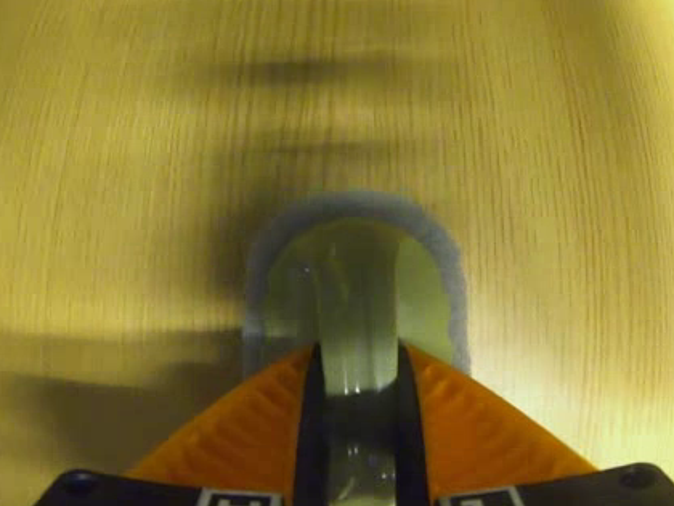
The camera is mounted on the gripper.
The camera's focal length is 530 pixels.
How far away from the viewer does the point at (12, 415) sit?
It's roughly 0.168 m from the lens.
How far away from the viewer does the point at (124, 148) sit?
It's roughly 0.175 m from the lens.
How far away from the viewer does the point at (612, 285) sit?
It's roughly 0.169 m from the lens.
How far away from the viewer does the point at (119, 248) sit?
It's roughly 0.172 m from the lens.
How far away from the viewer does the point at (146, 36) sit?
It's roughly 0.178 m from the lens.
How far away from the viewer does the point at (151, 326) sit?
It's roughly 0.170 m from the lens.
